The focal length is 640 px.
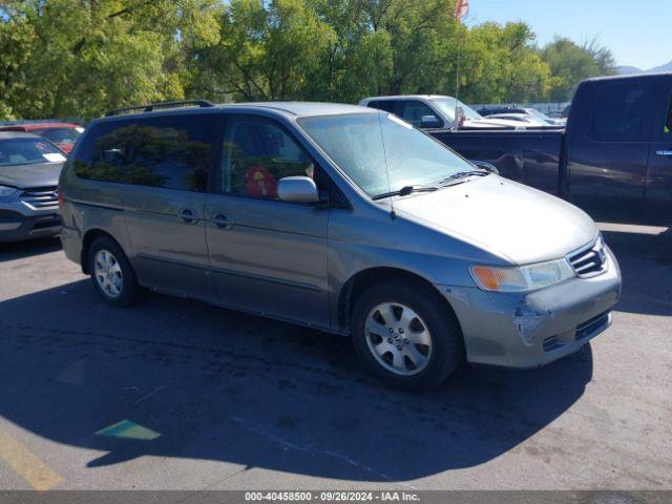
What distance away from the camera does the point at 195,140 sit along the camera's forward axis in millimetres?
5164

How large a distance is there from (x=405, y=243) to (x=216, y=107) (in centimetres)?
217

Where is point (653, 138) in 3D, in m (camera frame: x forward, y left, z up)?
(6.55, -3.27, 1.17)

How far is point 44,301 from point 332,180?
382 centimetres

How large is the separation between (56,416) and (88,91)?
19572mm

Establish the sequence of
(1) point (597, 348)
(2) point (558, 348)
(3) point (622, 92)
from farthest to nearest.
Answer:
(3) point (622, 92)
(1) point (597, 348)
(2) point (558, 348)

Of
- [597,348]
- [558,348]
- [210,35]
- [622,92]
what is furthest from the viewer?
[210,35]

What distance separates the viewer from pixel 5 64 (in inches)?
843

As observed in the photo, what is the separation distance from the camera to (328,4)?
96.9 ft

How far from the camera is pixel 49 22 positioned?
20562 mm

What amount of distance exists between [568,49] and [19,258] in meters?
69.1

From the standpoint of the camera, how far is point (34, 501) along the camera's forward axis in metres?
3.23

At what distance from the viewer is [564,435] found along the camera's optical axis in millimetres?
3557

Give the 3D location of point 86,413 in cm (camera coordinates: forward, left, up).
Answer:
(408, 160, -103)

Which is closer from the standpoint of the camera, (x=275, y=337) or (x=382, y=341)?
(x=382, y=341)

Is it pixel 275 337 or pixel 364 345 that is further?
pixel 275 337

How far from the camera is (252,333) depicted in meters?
5.28

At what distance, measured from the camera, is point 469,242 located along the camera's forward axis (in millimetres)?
3775

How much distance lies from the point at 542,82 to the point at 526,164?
4632 centimetres

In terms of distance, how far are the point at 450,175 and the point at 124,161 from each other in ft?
9.62

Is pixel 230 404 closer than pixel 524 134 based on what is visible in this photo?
Yes

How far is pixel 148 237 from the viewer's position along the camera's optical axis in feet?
18.0

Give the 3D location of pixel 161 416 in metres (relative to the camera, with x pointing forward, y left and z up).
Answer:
(3.98, 1.09, -1.03)
